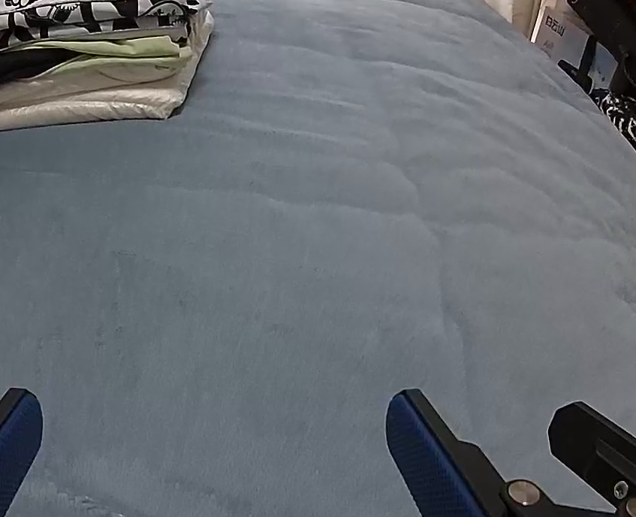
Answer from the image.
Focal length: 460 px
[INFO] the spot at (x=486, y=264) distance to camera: 0.38 m
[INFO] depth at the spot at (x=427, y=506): 0.09 m
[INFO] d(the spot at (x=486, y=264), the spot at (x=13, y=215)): 0.39 m
